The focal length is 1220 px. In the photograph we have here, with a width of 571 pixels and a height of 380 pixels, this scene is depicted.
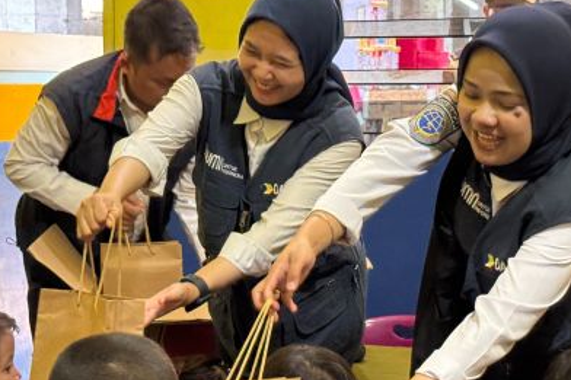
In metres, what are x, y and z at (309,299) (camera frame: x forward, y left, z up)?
(2.62, -0.05, -0.23)

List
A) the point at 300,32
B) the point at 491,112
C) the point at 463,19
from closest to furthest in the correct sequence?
the point at 491,112 → the point at 300,32 → the point at 463,19

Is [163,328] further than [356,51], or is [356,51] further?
[356,51]

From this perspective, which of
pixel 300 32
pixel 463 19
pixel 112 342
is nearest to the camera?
pixel 112 342

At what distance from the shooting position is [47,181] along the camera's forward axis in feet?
10.4

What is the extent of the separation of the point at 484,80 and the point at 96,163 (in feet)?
4.63

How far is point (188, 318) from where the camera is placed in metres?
3.11

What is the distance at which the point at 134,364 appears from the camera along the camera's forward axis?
5.76 ft

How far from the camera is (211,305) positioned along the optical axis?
2.73 metres

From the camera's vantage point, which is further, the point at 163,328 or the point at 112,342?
the point at 163,328

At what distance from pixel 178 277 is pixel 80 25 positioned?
441 inches

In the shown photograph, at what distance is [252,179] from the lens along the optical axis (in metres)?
2.68

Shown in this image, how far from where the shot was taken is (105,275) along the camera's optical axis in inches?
102

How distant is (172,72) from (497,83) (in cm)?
122

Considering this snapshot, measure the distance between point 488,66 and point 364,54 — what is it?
261 centimetres

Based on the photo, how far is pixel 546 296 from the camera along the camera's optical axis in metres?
2.10

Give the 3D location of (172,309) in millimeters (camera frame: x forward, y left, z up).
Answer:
(2379, 219, -231)

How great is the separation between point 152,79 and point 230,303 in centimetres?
76

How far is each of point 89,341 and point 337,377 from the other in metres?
0.57

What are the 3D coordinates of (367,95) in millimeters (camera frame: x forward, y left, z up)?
(4754, -321, 369)

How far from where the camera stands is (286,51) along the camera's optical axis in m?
2.53

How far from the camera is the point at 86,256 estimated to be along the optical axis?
8.12 feet

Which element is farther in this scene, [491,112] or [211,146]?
[211,146]
